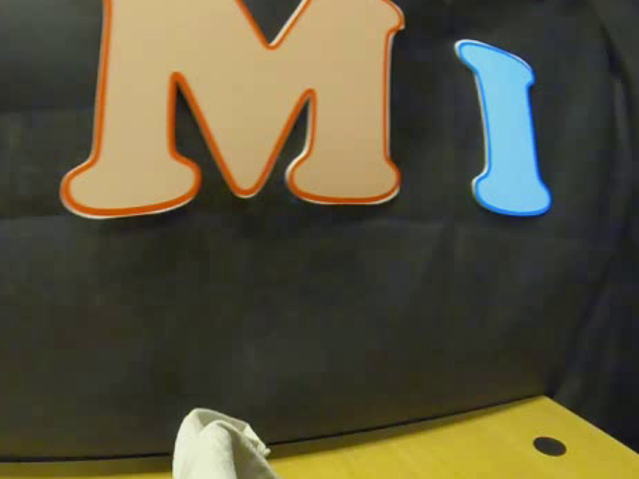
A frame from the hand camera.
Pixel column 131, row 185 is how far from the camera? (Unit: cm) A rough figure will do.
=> around 35 centimetres
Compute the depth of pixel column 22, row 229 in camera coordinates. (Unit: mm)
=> around 315 millimetres
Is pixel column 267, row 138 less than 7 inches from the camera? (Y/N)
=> N
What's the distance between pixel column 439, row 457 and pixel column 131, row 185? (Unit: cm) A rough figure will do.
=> around 51 centimetres
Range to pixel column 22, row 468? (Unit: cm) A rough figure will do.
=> around 38 centimetres
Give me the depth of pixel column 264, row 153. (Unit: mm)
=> around 397 millimetres
